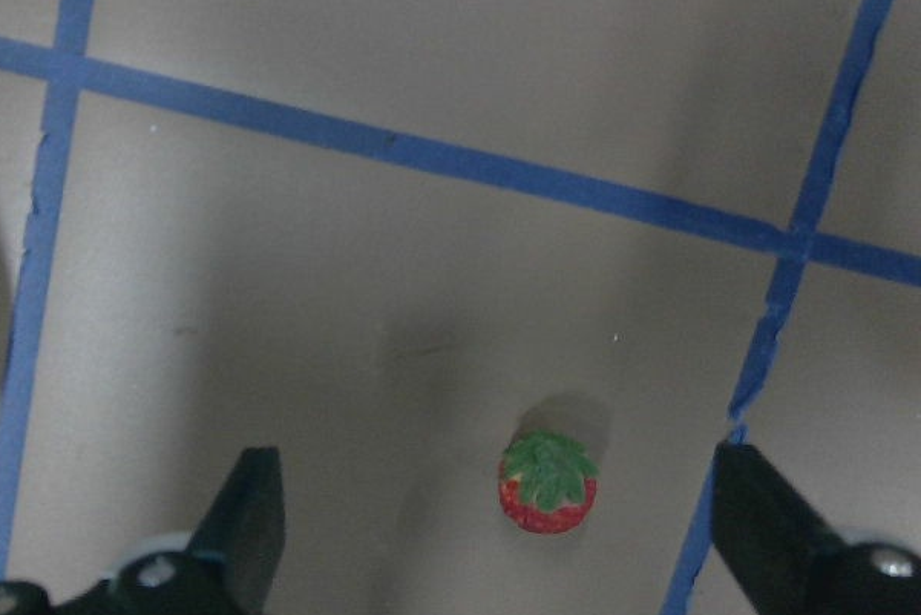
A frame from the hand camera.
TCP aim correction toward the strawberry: 1.9 cm to the right and 3.1 cm down
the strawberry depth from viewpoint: 21.6 cm
